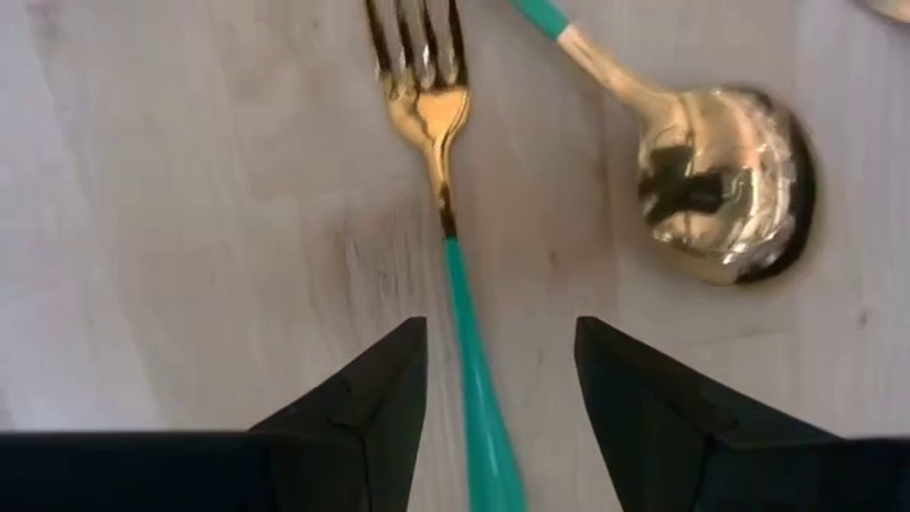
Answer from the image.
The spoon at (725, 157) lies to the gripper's right.
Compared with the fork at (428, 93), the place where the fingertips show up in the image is lower.
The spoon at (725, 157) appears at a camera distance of 4 inches.
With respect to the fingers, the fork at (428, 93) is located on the left.
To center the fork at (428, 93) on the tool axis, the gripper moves 1 inch left and 2 inches up.
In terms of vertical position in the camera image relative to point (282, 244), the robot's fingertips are further down.
